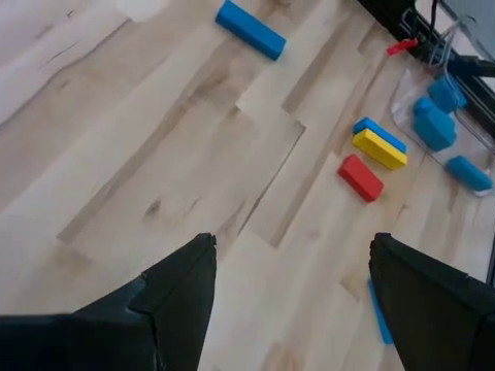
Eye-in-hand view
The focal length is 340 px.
1. Find the offset of the blue block at pixel [234, 19] from the fingertip point, expressed in the gripper frame. Roughly is fine.
Left: 5cm / up: 11cm / forward: 35cm
2. fingers to the red block at pixel [356, 173] how far
Roughly is fine.
34cm
3. Which way to the yellow block at pixel [367, 140] from the tool tip, left or right?
Right
4. How far does the hand have to reach forward to get level with the yellow block at pixel [367, 140]? Roughly is fine.
34cm
